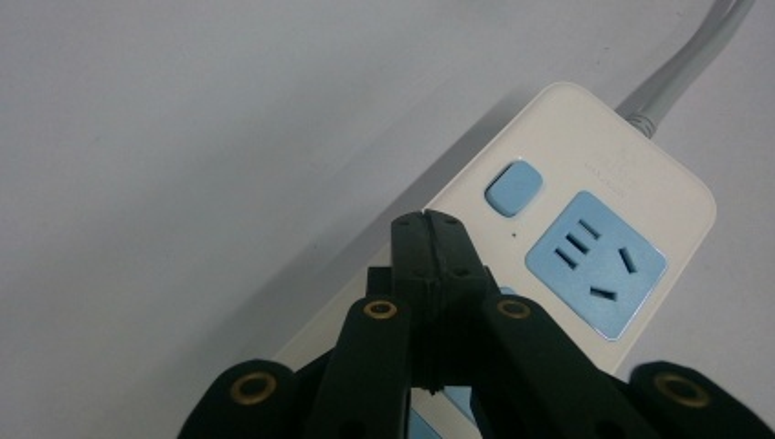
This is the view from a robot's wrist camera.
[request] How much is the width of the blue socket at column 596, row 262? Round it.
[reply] ~0.03 meters
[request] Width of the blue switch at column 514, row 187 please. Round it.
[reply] ~0.01 meters
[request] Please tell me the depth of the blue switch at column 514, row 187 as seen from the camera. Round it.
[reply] ~0.12 meters
